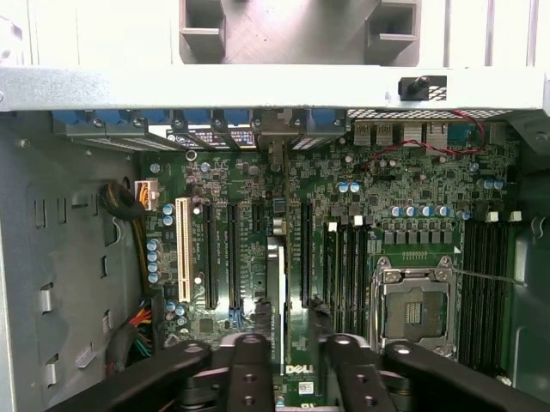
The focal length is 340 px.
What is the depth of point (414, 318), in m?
0.297
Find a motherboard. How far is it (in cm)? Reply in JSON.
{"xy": [254, 238], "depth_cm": 28.8}
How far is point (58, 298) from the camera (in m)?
0.177
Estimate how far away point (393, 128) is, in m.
0.268
